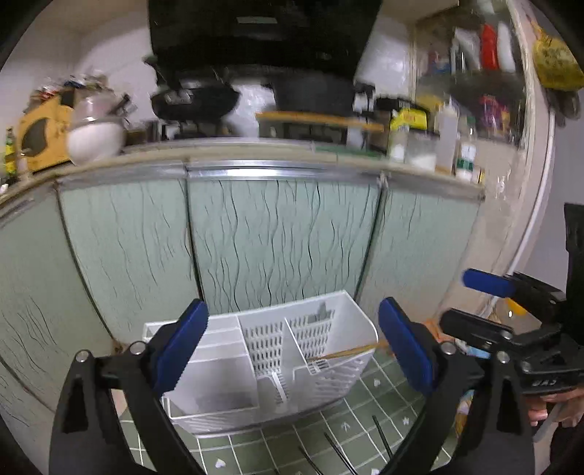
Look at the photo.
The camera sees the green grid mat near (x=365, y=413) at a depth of 27.3 cm.
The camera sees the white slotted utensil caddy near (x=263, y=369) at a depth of 29.6 cm.
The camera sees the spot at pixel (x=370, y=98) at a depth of 86.8 cm.
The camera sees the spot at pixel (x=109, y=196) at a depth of 41.2 cm.
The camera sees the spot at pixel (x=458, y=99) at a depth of 61.2 cm.
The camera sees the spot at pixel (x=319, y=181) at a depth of 48.0 cm.
